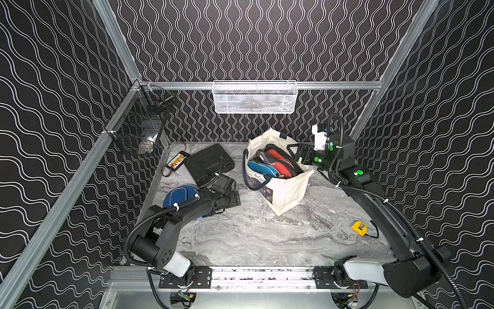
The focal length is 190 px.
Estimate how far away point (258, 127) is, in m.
1.187
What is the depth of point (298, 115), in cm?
111.9
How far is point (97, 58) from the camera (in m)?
0.701
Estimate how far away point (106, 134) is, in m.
0.704
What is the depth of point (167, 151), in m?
1.234
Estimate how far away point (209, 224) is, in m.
0.902
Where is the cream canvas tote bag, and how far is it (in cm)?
(271, 166), 87.8 cm
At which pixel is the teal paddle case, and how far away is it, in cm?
(257, 167), 95.5 cm
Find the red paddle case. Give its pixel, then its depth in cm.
(285, 166), 87.8 cm
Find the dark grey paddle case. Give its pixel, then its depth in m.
(273, 153), 0.994 m
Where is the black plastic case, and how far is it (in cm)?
(199, 164), 104.7 cm
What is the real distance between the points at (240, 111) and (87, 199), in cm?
69.3
